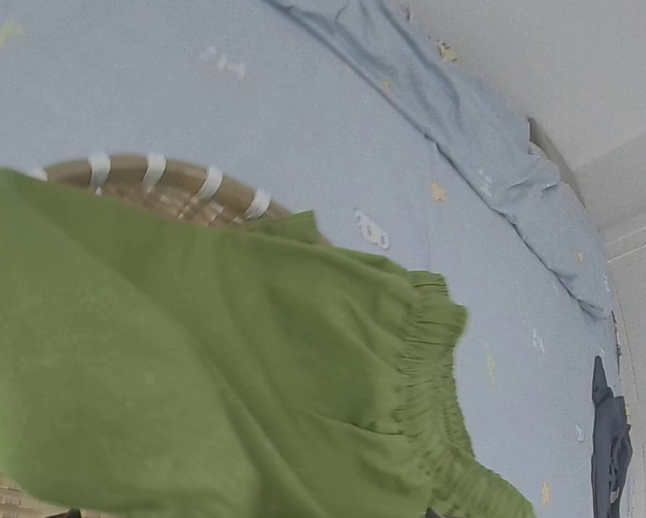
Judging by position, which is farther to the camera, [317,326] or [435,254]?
[435,254]

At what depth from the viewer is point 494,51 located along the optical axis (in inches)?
55.20

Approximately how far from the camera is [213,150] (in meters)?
0.299

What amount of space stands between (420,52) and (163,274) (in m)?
0.609

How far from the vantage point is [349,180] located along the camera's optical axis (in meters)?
0.403

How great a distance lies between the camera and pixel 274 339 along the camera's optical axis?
169mm

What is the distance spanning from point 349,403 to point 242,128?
26.3 cm

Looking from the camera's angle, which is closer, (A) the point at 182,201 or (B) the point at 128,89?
(A) the point at 182,201

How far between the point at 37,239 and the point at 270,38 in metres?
0.454

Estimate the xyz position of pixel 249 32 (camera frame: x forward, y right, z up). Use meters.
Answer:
(0.422, -0.078, 0.273)

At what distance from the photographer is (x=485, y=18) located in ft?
4.306

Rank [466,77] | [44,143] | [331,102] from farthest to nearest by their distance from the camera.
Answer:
[466,77]
[331,102]
[44,143]

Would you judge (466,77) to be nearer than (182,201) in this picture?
No

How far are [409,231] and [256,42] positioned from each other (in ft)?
0.922

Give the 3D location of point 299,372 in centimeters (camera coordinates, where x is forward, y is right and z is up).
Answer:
(16.7, -1.0, -5.2)

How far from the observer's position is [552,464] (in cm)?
49.0

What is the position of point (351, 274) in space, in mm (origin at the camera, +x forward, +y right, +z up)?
(182, 14, -7)

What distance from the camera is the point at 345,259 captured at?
183 mm

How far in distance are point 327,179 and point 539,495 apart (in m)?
0.503

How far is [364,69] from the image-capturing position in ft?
1.822

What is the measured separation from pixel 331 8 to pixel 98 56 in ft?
1.227

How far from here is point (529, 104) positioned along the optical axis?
1.535m

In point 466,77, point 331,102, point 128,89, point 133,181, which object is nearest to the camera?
point 133,181
